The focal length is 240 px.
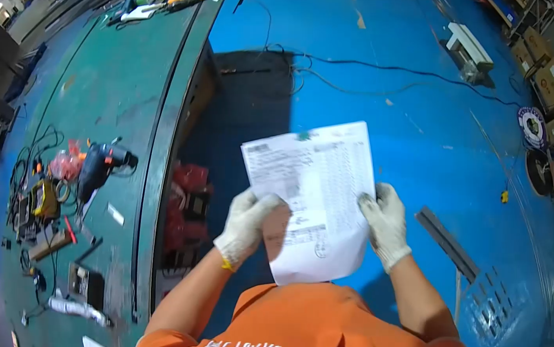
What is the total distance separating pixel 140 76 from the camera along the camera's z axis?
78.9cm

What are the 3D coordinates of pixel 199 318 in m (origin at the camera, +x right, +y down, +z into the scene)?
(-0.128, 0.236, 0.329)

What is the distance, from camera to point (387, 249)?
1.189 feet

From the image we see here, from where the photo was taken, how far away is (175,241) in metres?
0.98

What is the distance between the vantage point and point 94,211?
62.7 centimetres

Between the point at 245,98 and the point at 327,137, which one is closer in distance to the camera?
the point at 327,137

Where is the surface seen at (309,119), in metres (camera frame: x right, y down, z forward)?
(0.205, -0.350, 1.518)

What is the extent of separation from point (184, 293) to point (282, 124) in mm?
1338

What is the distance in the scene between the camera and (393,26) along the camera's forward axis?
5.703ft

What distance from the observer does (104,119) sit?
2.468 ft

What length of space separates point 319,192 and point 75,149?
2.595ft

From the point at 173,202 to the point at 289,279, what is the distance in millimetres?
705

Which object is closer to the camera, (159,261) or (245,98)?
(159,261)

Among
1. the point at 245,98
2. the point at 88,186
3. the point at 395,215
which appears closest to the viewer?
the point at 395,215

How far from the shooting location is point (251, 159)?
38.1 cm

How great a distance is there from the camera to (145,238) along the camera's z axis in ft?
1.97

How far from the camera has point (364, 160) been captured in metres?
0.40

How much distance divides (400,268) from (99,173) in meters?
0.87

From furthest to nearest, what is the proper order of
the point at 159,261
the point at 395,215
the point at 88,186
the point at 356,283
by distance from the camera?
the point at 356,283
the point at 159,261
the point at 88,186
the point at 395,215

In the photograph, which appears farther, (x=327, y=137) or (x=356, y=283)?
(x=356, y=283)

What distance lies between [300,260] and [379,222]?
0.16 m

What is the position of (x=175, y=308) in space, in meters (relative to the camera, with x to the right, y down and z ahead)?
(-0.162, 0.213, 0.316)

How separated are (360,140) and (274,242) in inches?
9.23
